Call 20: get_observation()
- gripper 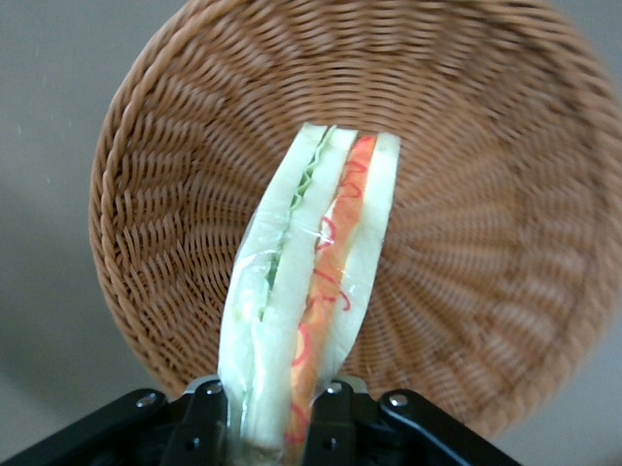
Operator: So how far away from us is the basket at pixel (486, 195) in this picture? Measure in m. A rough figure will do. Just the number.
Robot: 0.24
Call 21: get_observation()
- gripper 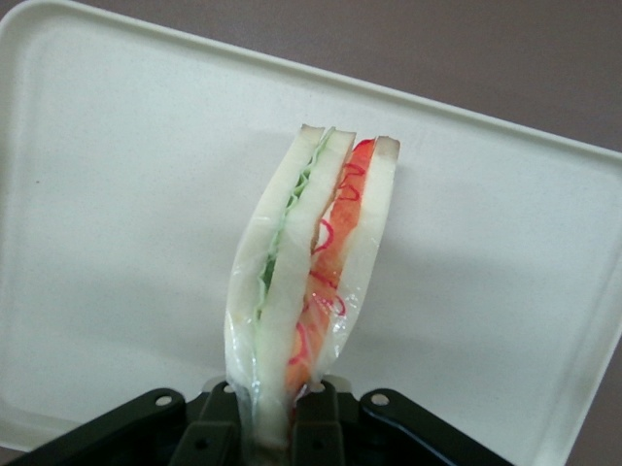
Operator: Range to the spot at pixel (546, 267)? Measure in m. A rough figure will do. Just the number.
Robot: 0.22
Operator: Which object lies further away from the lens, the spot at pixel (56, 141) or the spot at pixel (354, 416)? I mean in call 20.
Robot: spot at pixel (56, 141)
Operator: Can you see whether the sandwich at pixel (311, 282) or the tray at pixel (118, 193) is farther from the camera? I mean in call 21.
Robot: tray
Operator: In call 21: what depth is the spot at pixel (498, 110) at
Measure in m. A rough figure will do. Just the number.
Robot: 0.21
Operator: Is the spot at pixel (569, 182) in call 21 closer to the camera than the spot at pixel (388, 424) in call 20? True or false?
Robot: False
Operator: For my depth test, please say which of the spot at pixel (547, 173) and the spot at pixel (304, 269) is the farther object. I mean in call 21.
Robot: spot at pixel (547, 173)
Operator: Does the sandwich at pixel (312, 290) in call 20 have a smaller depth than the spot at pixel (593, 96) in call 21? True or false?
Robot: True
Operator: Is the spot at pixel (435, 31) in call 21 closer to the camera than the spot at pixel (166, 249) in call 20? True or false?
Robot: True
